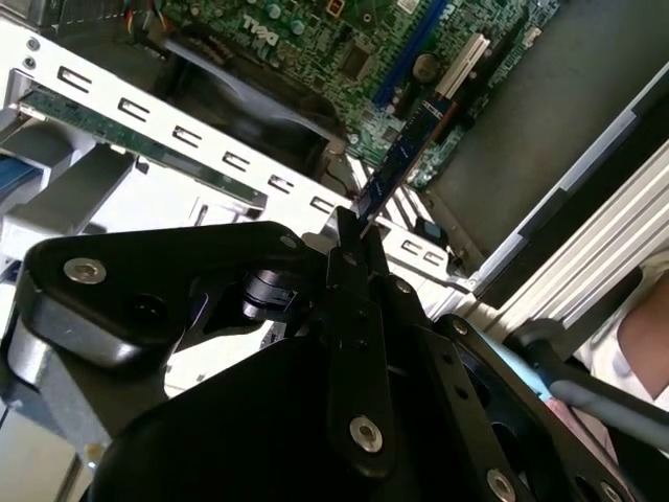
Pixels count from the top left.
Query: Along the viewing direction, how far away is the spot at pixel <74, 269> in mm?
Result: 70
Query: Can you tell how far the motherboard @ <314, 41> is from the camera in mm?
Result: 297
Query: What distance is the ram @ <404, 158> from the camera at in mm?
Result: 146
Query: Range to the spot at pixel <509, 176> in mm?
Result: 283
Query: Identify the one closer to the camera: the spot at pixel <578, 130> or the spot at pixel <31, 413>.
Result: spot at pixel <31, 413>
Query: What's the distance from my viewpoint to the spot at pixel <391, 306> in mm?
Result: 112
Query: Please tell me the depth of the spot at pixel <200, 287> as seen from the camera. Answer in mm.
Result: 88
